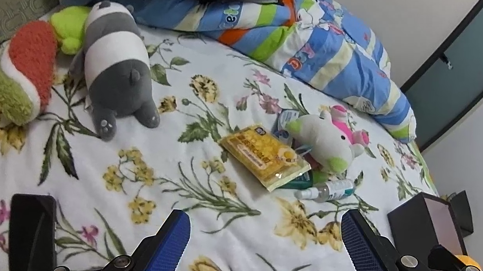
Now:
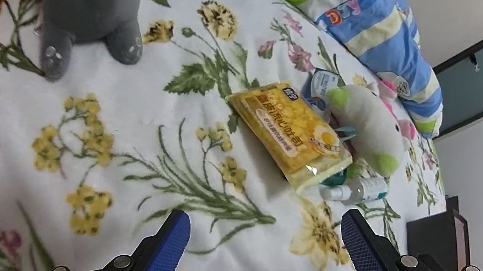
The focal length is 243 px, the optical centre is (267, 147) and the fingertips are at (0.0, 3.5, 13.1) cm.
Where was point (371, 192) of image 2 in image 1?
[336, 190]
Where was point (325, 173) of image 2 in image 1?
[288, 177]
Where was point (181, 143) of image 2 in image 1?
[193, 171]
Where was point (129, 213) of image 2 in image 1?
[167, 210]
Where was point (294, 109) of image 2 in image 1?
[263, 140]
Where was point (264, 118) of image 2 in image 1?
[243, 149]
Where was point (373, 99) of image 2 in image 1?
[320, 122]
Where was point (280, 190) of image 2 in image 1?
[261, 193]
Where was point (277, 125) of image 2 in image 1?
[252, 152]
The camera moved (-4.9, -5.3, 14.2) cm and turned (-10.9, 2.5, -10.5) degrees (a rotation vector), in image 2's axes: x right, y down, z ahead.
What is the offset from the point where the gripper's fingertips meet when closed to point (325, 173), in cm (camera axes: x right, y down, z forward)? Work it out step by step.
In image 1: (288, 177)
Lens distortion: small
Without the rotation = (288, 177) rotated by (10.9, -2.5, 10.5) degrees = (276, 133)
Parallax in x = 276 - 325 = -49 px
Pixels from centre = 276 - 267 = 9 px
Depth = (focal length * move right - pixels from centre * move ahead) / parallax = (243 * (-4.9) - 9 * 14.2) / (-49) = (-1190.7 - 127.8) / (-49) = -1318.5 / (-49) = 26.9 cm
Right of the camera = (x - centre x) * depth / focal length = (325 - 267) * 26.9 / 243 = 6.4 cm
Down from the camera = (y - centre y) * depth / focal length = (173 - 147) * 26.9 / 243 = 2.9 cm
From the fingertips = (right, down, depth) - fingertips = (6.4, 2.9, 26.9) - (0.0, 3.5, 13.1) = (6.4, -0.6, 13.8) cm
Between the fingers? no
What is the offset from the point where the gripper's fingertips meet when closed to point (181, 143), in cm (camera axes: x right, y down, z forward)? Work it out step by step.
In image 1: (193, 171)
Lens distortion: small
Without the rotation = (193, 171) rotated by (10.9, -2.5, 10.5) degrees = (182, 110)
Parallax in y = 110 - 143 = -33 px
Pixels from centre = 110 - 147 = -37 px
Depth = (focal length * move down - pixels from centre * move ahead) / parallax = (243 * (-5.3) - (-37) * 14.2) / (-33) = (-1287.9 - (-525.4)) / (-33) = -762.5 / (-33) = 23.1 cm
Right of the camera: about -8.6 cm
Down from the camera: about -0.5 cm
From the fingertips = (right, down, depth) - fingertips = (-8.6, -0.5, 23.1) - (0.0, 3.5, 13.1) = (-8.6, -4.0, 10.0) cm
Between the fingers? no
